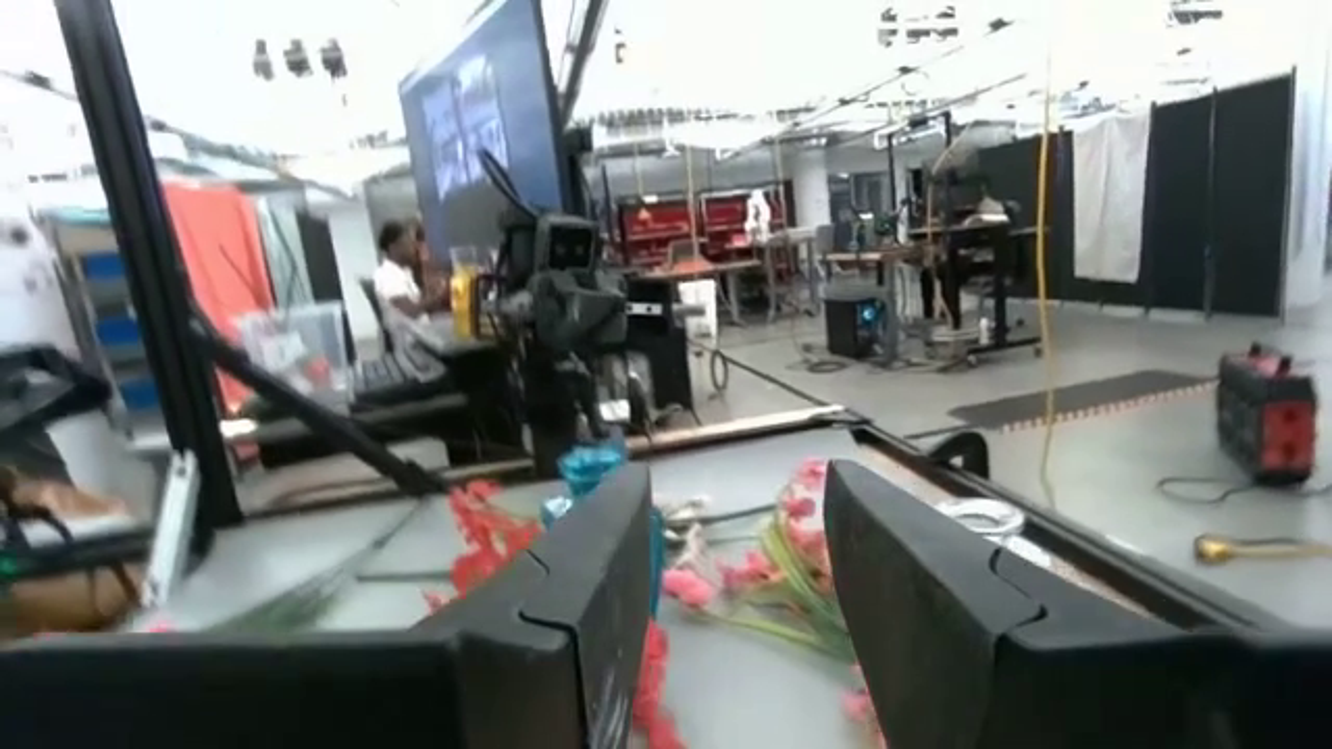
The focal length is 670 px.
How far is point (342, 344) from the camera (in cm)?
141.4
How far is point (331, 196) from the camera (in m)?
4.758
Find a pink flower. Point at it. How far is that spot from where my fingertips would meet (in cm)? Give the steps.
Where the fingertips would meet: pixel (739, 494), depth: about 10.9 cm
Pink flower: pixel (687, 585), depth: about 47.9 cm
Forward = object depth - fingertip depth = 47.9 - 10.9 = 37.0 cm
Right of the fingertips: about -0.1 cm
Down from the fingertips: about 12.8 cm
Total distance = sqrt(forward^2 + right^2 + down^2) = sqrt(37.0^2 + (-0.1)^2 + 12.8^2) = 39.2 cm
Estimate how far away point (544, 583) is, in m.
0.065
